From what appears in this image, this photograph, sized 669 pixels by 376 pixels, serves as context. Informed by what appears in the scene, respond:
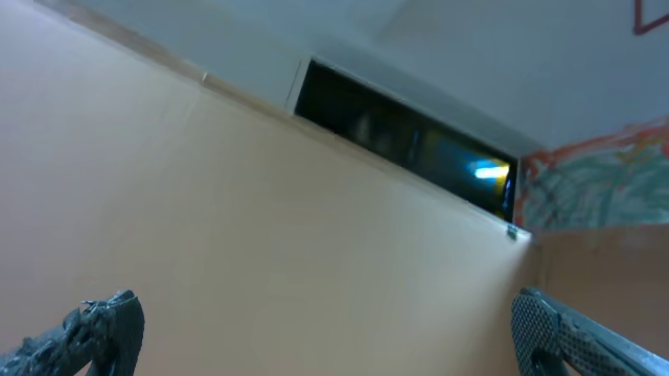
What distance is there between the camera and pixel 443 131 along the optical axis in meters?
2.239

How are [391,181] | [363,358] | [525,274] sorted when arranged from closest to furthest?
[363,358] < [391,181] < [525,274]

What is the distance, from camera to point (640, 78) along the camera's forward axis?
1.484m

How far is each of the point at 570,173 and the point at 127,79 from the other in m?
2.422

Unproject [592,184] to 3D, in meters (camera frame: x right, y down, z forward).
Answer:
(1.524, -0.028, 1.992)

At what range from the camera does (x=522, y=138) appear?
216.3 centimetres

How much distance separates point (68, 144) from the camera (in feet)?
1.851

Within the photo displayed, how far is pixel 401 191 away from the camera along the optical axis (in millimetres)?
827

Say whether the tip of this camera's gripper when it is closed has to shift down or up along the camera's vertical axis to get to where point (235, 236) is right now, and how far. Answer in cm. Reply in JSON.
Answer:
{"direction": "down", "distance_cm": 5.9}

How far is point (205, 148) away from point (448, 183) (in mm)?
1846

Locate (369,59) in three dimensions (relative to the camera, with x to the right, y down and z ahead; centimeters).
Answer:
(17.9, -68.0, 177.0)

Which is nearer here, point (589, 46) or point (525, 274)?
point (525, 274)

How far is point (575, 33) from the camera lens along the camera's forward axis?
1.345 metres

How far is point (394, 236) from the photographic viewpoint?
80.4 cm

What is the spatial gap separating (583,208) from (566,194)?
0.152m

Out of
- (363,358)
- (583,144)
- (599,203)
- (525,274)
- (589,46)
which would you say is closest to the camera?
(363,358)

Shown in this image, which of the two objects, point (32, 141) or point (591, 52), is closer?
point (32, 141)

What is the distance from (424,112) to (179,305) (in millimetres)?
1874

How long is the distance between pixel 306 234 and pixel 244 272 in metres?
0.147

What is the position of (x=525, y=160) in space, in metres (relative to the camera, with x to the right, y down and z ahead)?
(1.409, -0.214, 2.502)

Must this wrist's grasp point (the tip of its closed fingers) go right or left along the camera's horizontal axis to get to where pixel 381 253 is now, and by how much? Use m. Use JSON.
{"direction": "right", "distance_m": 0.106}

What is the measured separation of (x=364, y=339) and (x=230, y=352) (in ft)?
0.930

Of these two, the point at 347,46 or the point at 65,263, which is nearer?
the point at 65,263

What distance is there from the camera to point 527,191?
2416 mm

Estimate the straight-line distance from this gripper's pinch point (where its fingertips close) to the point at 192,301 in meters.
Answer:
0.605

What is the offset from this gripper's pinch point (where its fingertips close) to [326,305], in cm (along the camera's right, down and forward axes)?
(-1.7, 21.3, 62.2)

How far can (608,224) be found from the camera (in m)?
1.852
